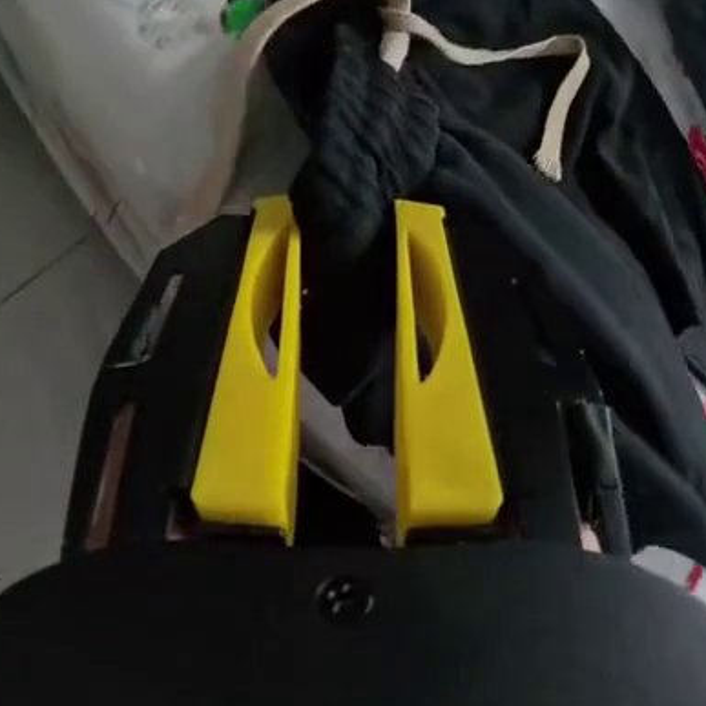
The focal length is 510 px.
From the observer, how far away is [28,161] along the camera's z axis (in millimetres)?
976

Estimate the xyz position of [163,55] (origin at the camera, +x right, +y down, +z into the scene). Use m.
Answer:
(-0.119, -0.174, 0.262)

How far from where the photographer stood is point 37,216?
3.284 feet

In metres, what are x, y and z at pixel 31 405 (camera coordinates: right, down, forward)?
(-0.710, 0.158, 1.044)

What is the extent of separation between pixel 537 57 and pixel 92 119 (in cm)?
38.7

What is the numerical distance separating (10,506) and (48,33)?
1138 mm

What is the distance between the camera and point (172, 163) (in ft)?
0.936

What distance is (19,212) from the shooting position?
38.57 inches

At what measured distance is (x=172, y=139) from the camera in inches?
10.97

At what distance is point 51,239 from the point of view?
1.024 m

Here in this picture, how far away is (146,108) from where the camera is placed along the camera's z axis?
27.0 cm

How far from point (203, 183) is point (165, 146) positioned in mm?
33

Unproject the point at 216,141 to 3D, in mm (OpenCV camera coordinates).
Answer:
(-83, -122, 280)

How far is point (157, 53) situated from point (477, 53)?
10.34 inches

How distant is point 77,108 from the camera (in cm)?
28.3

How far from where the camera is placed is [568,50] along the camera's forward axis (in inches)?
15.92
